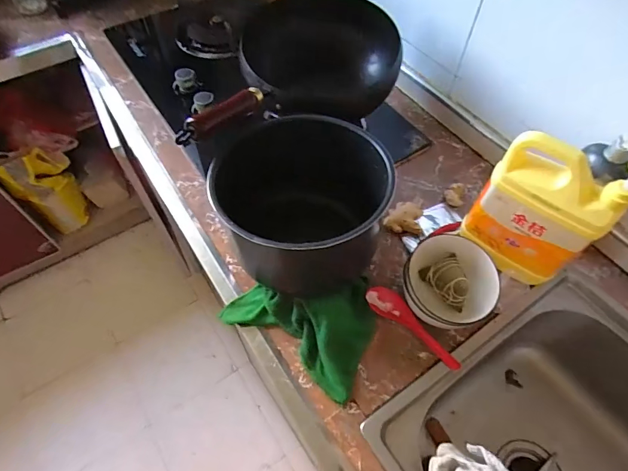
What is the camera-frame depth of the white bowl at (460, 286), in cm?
55.8
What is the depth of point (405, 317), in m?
0.542
